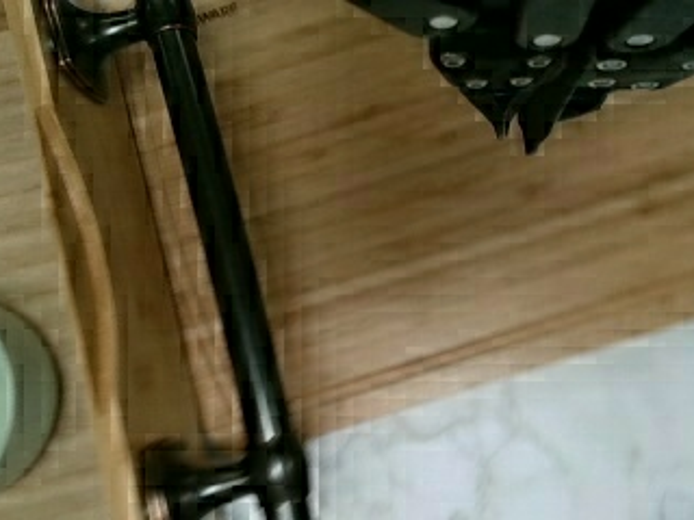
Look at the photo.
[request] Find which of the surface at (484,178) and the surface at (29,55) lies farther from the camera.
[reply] The more distant is the surface at (484,178).
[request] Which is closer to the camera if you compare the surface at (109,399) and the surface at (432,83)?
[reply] The surface at (109,399) is closest.
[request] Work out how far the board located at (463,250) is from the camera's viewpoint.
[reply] About 0.391 meters.
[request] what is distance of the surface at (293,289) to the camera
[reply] 0.398 meters or so.
